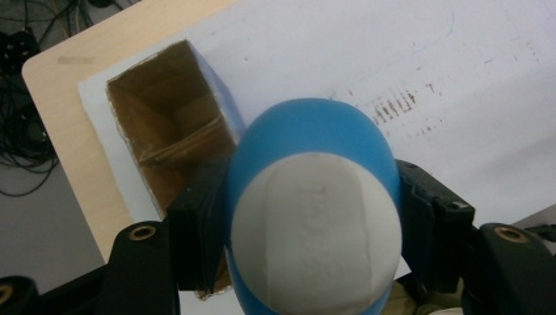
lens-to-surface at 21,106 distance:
1122 mm
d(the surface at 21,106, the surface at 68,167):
938 mm
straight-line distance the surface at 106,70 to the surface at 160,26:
117 mm
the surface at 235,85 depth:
455 mm
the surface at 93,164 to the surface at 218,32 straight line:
307 mm
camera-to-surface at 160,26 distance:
480 mm
